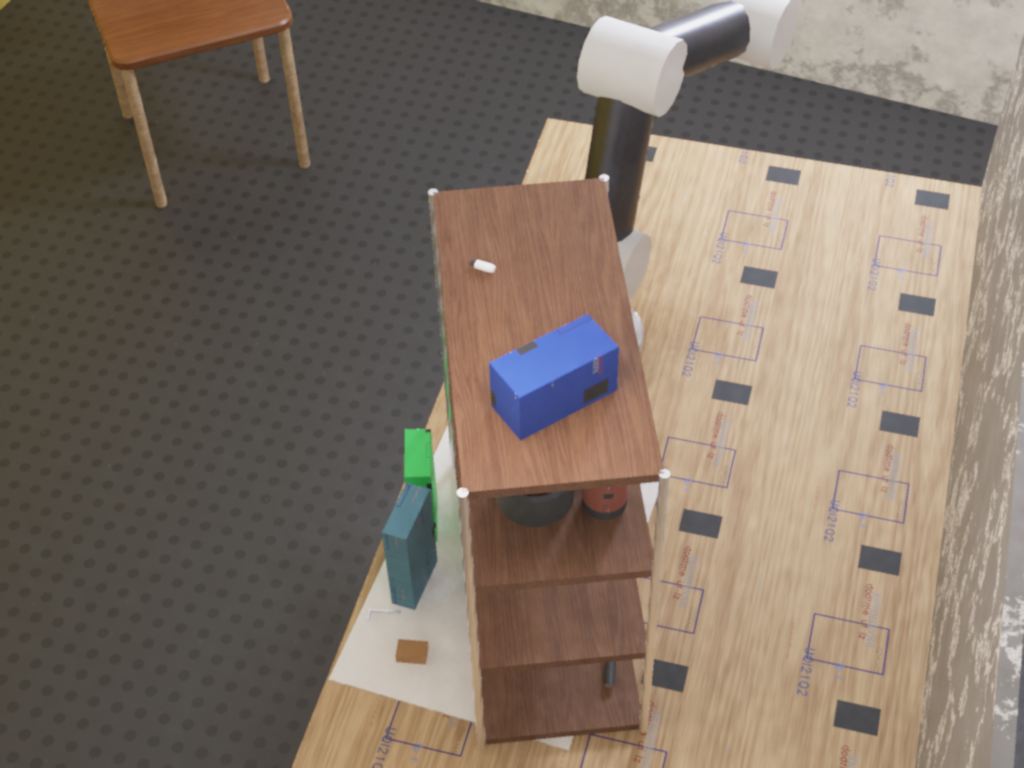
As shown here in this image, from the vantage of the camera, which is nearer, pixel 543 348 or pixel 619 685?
pixel 543 348

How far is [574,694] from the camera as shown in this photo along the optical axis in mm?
2118

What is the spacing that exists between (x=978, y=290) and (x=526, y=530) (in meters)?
0.986

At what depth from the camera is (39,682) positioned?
3.119m

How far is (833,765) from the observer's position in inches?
81.11

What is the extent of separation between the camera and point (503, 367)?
1682mm

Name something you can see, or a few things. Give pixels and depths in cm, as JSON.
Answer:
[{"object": "battery", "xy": [609, 674], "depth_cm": 212.0}]

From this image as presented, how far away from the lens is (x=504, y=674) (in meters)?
2.140

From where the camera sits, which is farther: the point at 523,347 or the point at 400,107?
the point at 400,107

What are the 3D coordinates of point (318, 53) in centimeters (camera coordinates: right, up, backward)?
(-54.0, 92.2, -440.8)

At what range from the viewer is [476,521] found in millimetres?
1863

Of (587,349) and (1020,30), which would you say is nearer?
(587,349)

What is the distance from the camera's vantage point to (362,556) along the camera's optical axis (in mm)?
3298

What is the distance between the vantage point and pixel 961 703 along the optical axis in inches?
67.39

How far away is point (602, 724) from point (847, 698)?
0.334 meters

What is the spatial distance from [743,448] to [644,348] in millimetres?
250

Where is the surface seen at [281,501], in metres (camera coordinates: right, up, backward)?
(-0.495, -0.252, -3.396)

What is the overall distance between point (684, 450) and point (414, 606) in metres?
0.489
